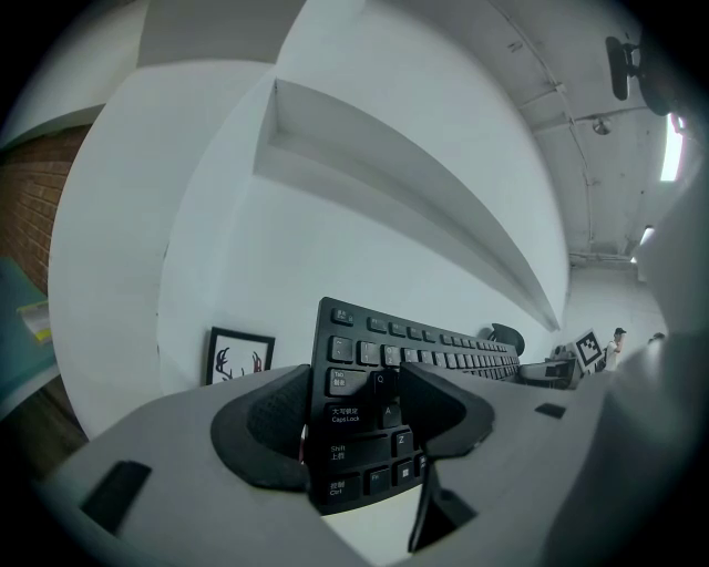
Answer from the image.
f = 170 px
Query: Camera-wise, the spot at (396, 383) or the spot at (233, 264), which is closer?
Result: The spot at (396, 383)
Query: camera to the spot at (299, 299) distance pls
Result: 45.2 cm
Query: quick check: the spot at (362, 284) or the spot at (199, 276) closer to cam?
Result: The spot at (199, 276)
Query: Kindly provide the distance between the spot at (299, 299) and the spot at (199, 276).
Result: 25.5 cm
